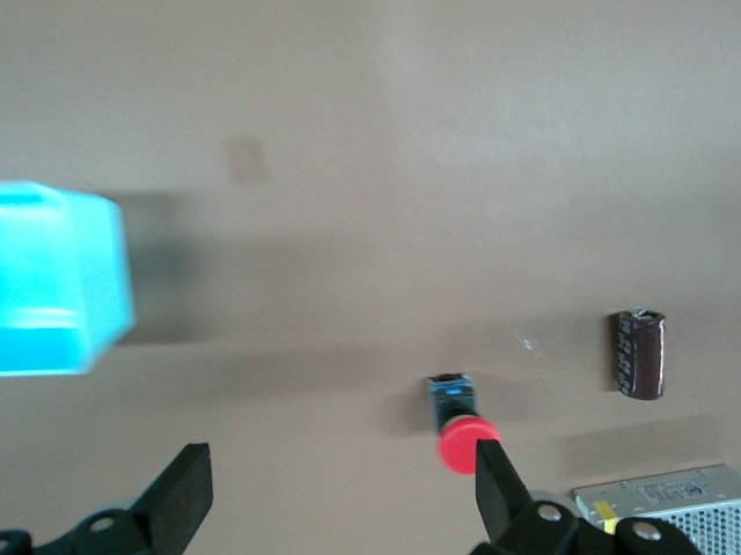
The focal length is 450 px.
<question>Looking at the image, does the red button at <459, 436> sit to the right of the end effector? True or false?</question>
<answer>true</answer>
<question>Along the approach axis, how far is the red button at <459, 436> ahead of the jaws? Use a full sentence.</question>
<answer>For the fingertips to be even with the red button at <459, 436>, the arm must advance 10.6 cm.</answer>
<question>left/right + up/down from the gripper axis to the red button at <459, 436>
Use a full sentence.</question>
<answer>Aligning the claw with the red button at <459, 436> in the gripper's frame takes 6.2 cm right and 4.1 cm down.</answer>
